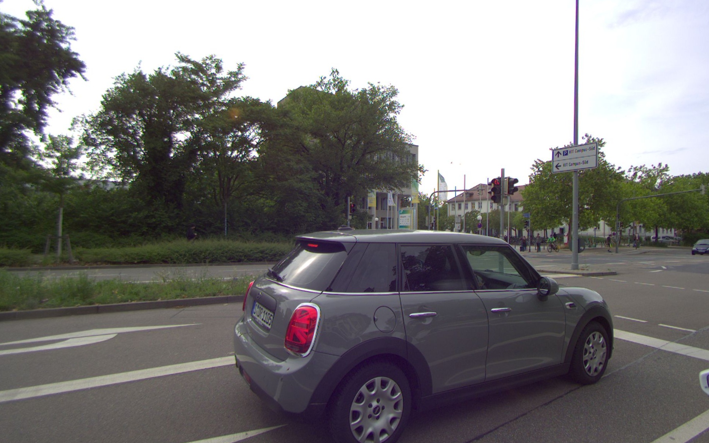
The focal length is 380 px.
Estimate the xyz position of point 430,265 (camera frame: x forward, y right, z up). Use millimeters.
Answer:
(3196, 646, -358)

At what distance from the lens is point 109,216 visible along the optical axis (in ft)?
69.2

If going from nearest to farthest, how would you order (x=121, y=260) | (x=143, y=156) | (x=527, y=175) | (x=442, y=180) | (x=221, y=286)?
(x=221, y=286)
(x=121, y=260)
(x=143, y=156)
(x=527, y=175)
(x=442, y=180)

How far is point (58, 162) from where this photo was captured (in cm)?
1430

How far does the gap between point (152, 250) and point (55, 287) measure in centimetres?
1008

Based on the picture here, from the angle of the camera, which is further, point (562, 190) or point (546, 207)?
point (562, 190)

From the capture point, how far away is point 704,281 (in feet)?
37.1

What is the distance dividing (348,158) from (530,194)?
843 inches

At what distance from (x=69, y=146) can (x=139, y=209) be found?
8276 millimetres

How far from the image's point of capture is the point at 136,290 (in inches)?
274

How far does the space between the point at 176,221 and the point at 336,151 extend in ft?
58.5

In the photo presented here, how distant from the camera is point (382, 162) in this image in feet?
137

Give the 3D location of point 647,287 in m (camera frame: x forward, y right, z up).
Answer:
(9.83, 7.69, -1.66)

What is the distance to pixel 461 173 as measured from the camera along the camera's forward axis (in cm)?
5444

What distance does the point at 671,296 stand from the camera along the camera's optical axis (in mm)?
8602

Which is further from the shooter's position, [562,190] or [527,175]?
[527,175]

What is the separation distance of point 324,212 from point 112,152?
1449cm

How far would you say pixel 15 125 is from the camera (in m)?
36.4

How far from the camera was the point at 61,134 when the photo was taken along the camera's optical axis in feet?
49.1

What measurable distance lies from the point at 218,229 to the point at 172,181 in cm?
452

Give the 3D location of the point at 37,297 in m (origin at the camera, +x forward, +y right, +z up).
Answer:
(6.08, -5.15, -1.19)

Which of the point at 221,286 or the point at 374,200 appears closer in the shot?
the point at 221,286

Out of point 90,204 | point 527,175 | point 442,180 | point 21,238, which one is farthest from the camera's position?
point 442,180
